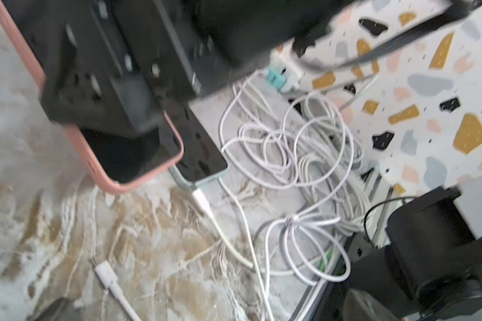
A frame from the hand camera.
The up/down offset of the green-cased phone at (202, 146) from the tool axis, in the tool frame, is 3.3 inches down.
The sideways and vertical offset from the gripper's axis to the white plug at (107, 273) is 3.1 inches left and 3.9 inches down.
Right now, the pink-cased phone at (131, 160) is 4.6 inches from the gripper tips.
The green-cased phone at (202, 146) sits 10.3 inches from the gripper's fingertips.
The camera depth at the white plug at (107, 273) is 8.9 inches.
